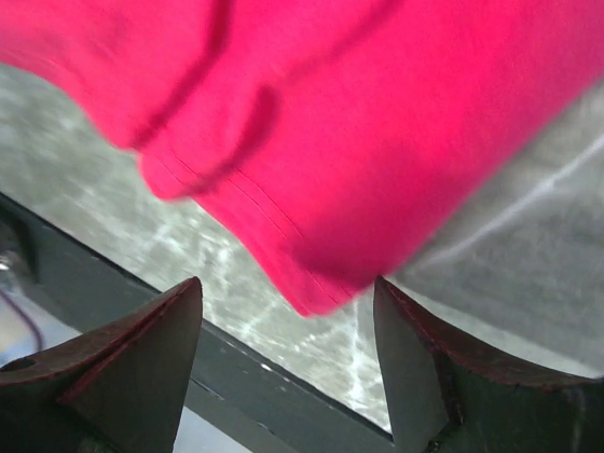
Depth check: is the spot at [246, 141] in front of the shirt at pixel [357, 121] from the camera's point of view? no
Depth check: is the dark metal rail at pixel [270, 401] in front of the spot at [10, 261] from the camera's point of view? yes
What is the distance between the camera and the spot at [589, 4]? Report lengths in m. 0.087
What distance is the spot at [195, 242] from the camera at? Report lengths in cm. 21.0
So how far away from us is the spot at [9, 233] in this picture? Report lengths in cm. 31.5
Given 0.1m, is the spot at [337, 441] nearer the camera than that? no
